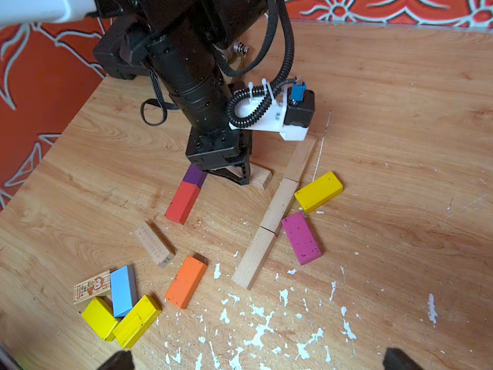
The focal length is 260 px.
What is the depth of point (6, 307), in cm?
42.1
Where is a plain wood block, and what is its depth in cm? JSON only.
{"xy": [255, 257], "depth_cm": 34.0}
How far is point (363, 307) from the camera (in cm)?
29.8
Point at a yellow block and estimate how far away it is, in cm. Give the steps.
Position in the image: (325, 187)
Edges: (300, 204), (338, 179)
Span in pixels = sqrt((338 - 300)**2 + (204 - 179)**2) = 45 px
True span ~ 6.0 cm
Distance from the camera = focal length * true span / span in pixels = 260 * 6.0 / 45 = 34.7 cm
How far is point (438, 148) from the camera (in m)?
0.351
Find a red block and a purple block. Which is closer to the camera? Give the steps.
Red block: at (177, 213), depth ~ 40.0 cm
Purple block: at (301, 239), depth ~ 33.3 cm
Compare the depths: 33.3 < 40.0
Closer: purple block
